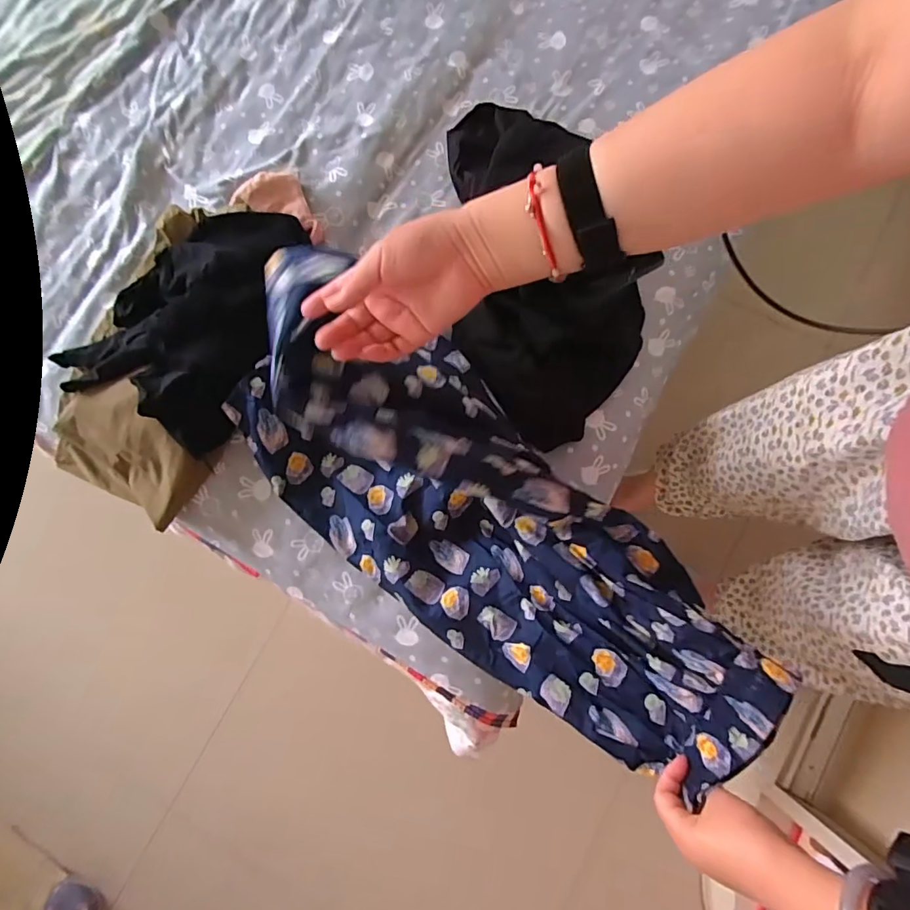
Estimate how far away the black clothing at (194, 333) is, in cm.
68.7
